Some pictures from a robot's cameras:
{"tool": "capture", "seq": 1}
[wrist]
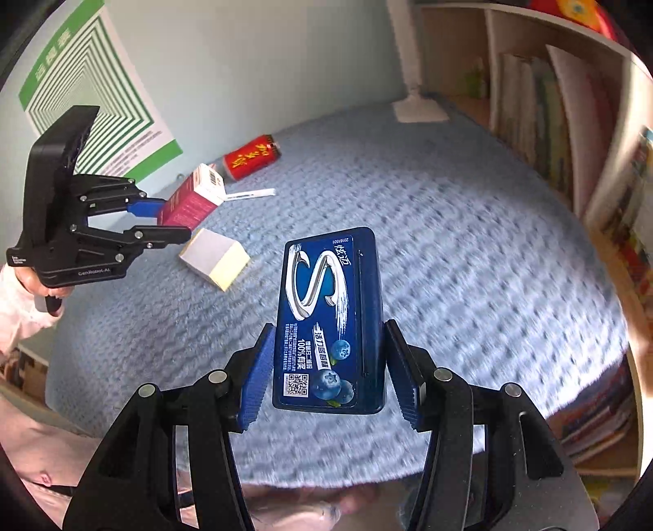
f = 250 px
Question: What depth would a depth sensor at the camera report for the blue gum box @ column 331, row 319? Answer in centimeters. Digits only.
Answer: 10.6

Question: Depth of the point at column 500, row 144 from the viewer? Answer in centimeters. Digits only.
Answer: 33.7

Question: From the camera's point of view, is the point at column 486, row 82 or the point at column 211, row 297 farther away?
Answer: point at column 486, row 82

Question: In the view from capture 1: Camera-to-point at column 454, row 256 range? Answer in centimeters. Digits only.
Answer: 25.1

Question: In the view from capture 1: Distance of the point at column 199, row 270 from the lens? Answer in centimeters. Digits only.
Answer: 30.0

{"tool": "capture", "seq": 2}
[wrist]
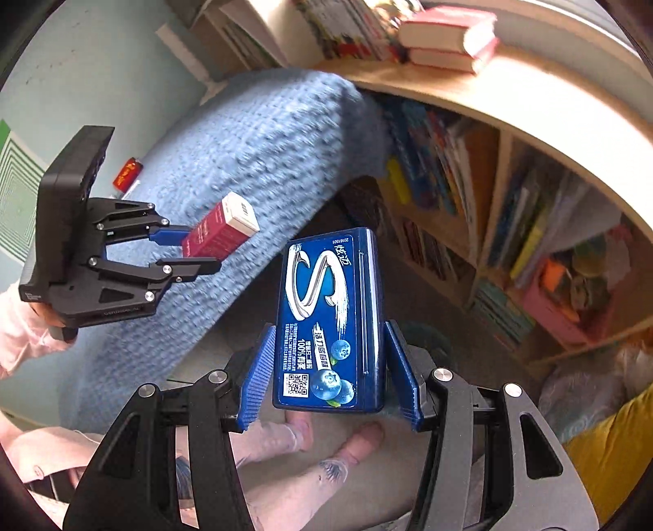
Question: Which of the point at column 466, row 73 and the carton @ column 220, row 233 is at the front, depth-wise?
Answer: carton @ column 220, row 233

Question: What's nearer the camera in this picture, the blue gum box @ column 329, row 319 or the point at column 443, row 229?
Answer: blue gum box @ column 329, row 319

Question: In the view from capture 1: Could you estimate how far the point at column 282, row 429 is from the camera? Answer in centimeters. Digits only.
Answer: 19.8

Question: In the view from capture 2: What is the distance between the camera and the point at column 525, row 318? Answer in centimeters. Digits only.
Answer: 48.6

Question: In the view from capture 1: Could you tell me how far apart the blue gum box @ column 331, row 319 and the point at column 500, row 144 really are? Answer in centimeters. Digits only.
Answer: 45.7

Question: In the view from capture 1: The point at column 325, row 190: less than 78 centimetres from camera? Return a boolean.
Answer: true

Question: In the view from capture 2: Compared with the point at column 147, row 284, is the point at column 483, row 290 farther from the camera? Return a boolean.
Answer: true

